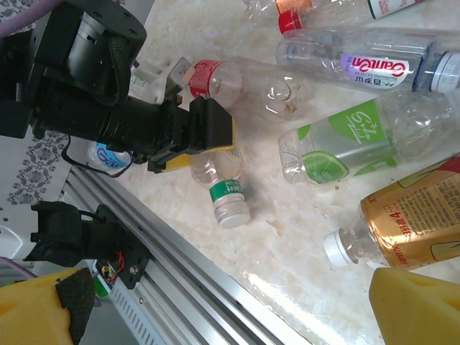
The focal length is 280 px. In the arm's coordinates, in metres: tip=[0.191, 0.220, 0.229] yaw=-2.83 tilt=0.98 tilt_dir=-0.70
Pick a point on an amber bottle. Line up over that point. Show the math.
Amber bottle: at (410, 223)
Where the gripper would land: (378, 275)
Error right in the image ≈ 0.039 m
Error up in the image ≈ 0.035 m
Image right, in the arm's axes = (cos(yaw), sin(yaw)) = (cos(-2.83), sin(-2.83)) = (-0.952, -0.307)
Image up, in the arm's axes = (-sin(yaw), cos(yaw)) = (0.307, -0.952)
Move = error right * image right + error up * image up = 0.039 * (-0.952, -0.307) + 0.035 * (0.307, -0.952) = (-0.026, -0.045) m
Goal = tip + move = (0.191, 0.220) + (-0.026, -0.045) = (0.165, 0.175) m
Length of the move = sqrt((-0.026)^2 + (-0.045)^2) = 0.052 m
Lined up before moving (within 0.02 m)? 0.052 >= 0.02, so no
